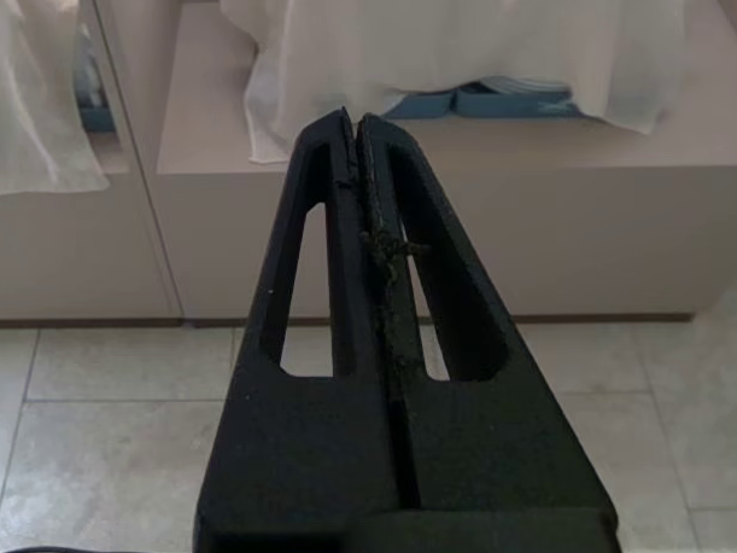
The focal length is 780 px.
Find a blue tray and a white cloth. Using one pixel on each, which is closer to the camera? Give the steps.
Blue tray: pixel (428, 105), depth ≈ 102.2 cm
White cloth: pixel (386, 9), depth ≈ 90.8 cm
Depths: 90.8 < 102.2
Closer: white cloth
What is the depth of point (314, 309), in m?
1.227
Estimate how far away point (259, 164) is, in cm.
100.5
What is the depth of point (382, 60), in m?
0.953
